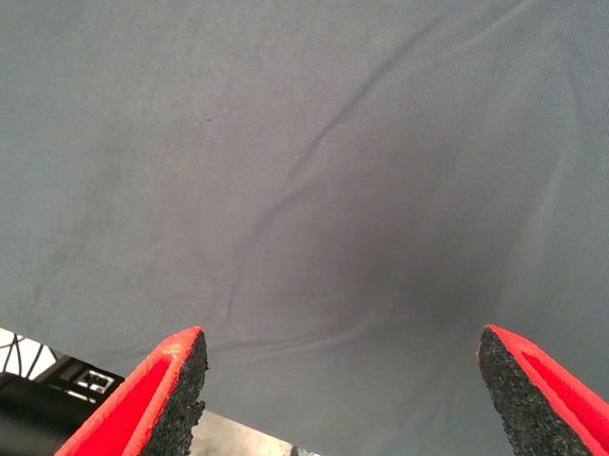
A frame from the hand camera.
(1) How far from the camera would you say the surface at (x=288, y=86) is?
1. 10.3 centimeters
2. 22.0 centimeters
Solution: 2. 22.0 centimeters
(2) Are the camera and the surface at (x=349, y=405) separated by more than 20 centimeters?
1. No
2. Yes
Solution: 2. Yes
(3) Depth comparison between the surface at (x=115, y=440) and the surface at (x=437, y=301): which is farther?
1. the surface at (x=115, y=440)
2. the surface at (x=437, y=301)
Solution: 2. the surface at (x=437, y=301)
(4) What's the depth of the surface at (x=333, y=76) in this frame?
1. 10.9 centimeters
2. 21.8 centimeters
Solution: 2. 21.8 centimeters
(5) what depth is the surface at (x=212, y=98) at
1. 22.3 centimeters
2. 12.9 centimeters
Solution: 1. 22.3 centimeters
